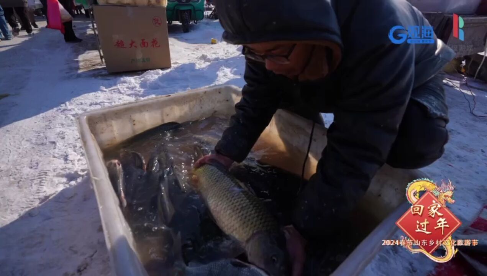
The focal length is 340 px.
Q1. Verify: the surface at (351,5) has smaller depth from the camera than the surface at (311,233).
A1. Yep.

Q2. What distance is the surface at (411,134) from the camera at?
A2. 126.0 centimetres.

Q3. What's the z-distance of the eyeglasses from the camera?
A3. 99.2 centimetres.

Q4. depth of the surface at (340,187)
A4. 110.0 centimetres.

